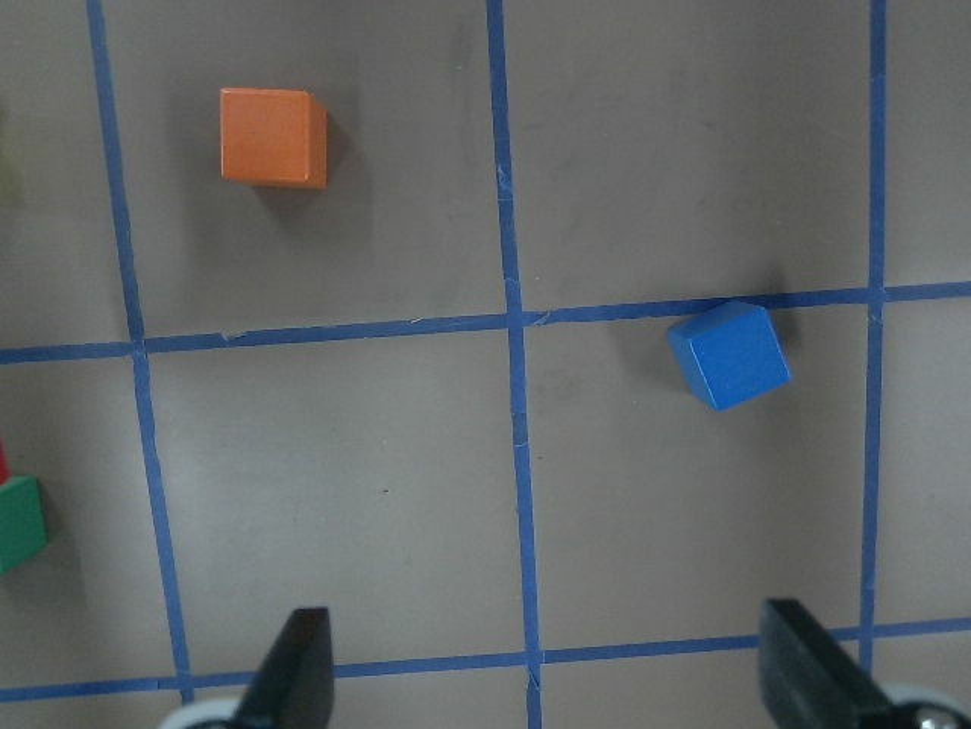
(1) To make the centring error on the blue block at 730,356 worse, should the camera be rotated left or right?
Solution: left
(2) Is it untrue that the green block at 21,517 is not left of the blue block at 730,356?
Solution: yes
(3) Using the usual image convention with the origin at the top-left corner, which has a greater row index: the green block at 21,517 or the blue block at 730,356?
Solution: the green block
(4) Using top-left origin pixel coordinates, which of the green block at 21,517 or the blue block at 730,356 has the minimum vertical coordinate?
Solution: the blue block
